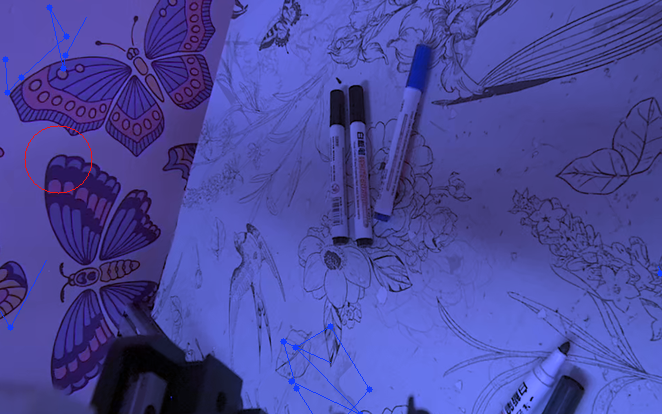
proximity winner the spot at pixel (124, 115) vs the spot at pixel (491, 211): The spot at pixel (491, 211)
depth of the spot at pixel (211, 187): 61.3 cm
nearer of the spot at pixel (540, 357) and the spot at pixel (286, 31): The spot at pixel (540, 357)
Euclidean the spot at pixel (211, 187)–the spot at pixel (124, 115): 17.1 cm
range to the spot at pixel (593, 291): 25.4 cm
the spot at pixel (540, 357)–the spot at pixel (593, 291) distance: 4.9 cm
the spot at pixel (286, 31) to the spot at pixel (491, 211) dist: 33.9 cm
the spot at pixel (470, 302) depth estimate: 31.1 cm
